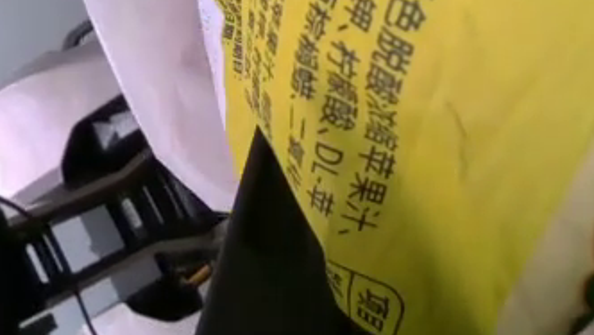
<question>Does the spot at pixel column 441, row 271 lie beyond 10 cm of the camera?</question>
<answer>no</answer>
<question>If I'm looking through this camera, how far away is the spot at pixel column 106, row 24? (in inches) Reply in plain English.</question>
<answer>The camera sees the spot at pixel column 106, row 24 at a depth of 6.9 in.</answer>
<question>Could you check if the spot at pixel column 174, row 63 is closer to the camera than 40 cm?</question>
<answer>yes</answer>
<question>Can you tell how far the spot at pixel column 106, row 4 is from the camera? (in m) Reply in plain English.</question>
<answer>The spot at pixel column 106, row 4 appears at a camera distance of 0.174 m.</answer>
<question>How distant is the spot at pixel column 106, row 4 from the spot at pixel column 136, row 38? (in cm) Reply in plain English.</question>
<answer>The distance from the spot at pixel column 136, row 38 to the spot at pixel column 106, row 4 is 1.4 cm.</answer>
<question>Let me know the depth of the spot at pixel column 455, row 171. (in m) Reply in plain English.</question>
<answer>The spot at pixel column 455, row 171 is at a depth of 0.061 m.</answer>
